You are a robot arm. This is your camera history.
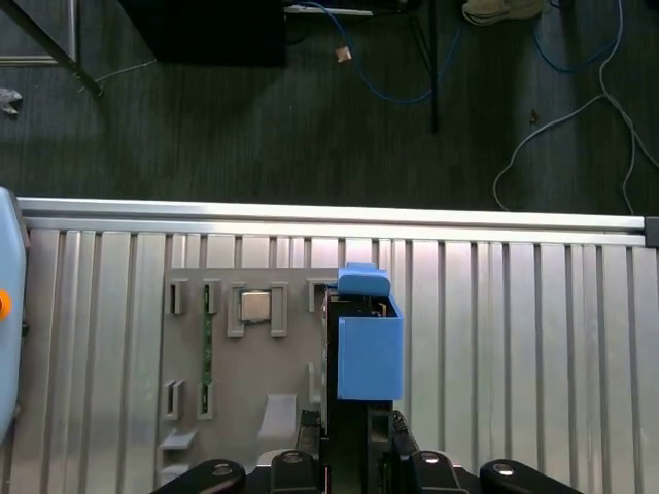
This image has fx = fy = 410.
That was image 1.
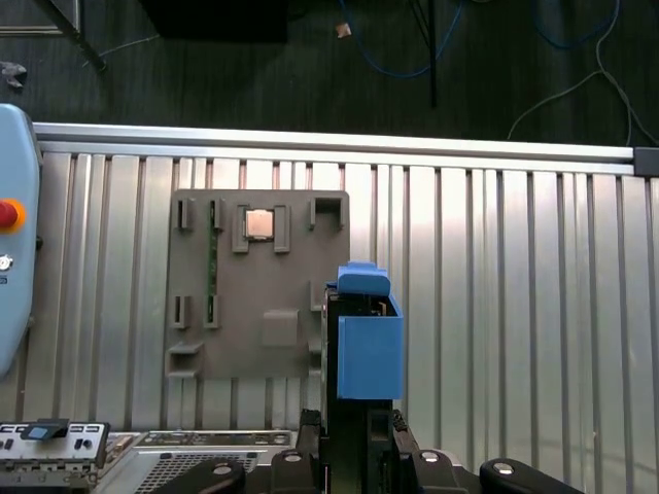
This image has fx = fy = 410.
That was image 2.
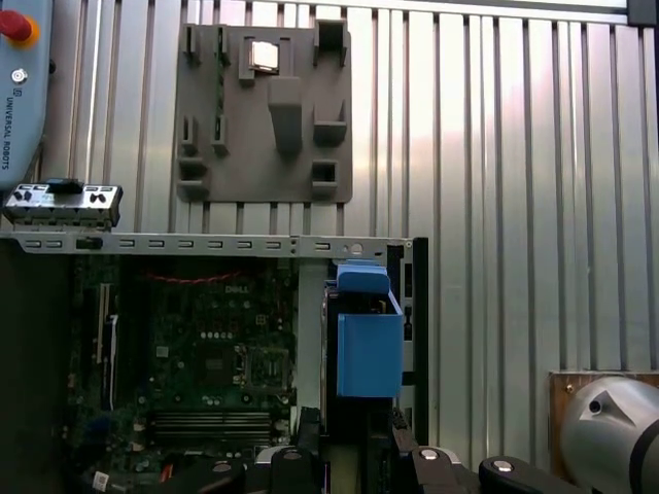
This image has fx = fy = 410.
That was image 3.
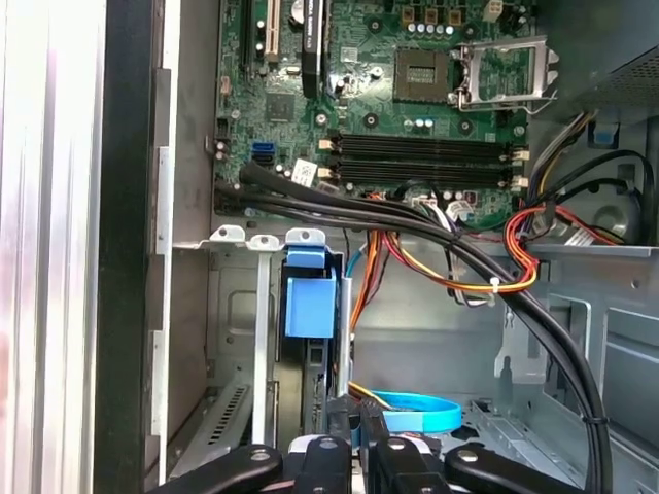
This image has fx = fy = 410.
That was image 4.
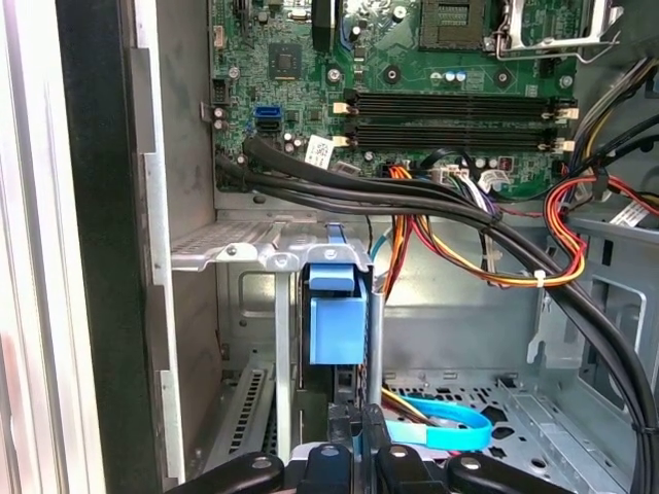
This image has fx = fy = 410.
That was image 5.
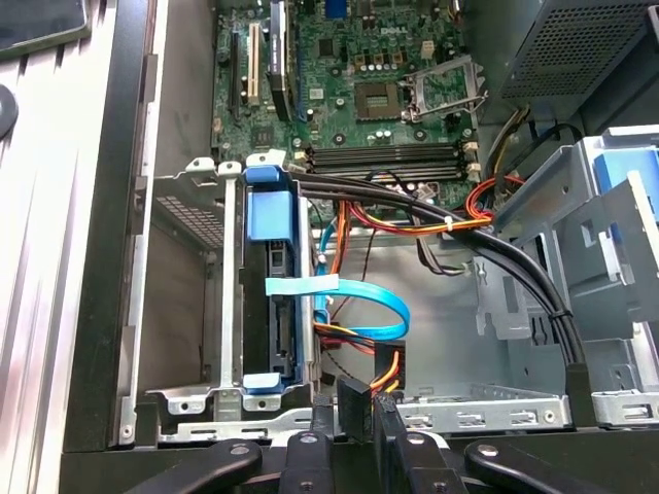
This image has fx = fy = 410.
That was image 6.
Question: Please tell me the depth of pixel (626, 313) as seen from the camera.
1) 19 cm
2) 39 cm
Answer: 1

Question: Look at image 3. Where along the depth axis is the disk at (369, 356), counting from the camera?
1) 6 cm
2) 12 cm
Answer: 2

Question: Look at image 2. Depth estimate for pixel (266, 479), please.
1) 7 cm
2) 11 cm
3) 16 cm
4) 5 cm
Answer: 2

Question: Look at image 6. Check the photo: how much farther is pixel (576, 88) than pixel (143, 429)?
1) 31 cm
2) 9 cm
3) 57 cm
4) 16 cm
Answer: 4

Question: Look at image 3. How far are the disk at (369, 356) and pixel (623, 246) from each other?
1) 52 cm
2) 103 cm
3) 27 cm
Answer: 1

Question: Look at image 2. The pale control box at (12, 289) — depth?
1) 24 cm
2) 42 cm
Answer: 2

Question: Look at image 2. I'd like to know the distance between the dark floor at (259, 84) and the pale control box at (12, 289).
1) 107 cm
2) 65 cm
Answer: 1

